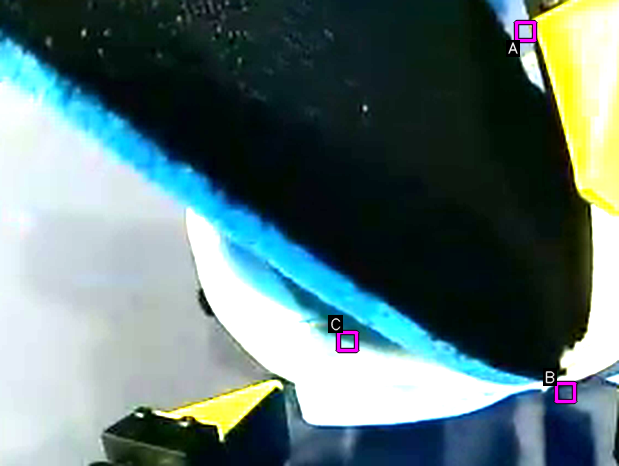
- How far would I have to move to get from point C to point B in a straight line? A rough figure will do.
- Just about 115 mm.
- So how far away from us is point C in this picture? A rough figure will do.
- I'd estimate 112 mm.
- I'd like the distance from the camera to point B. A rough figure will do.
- Depth: 164 mm.
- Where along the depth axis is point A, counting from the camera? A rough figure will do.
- Close to 257 mm.
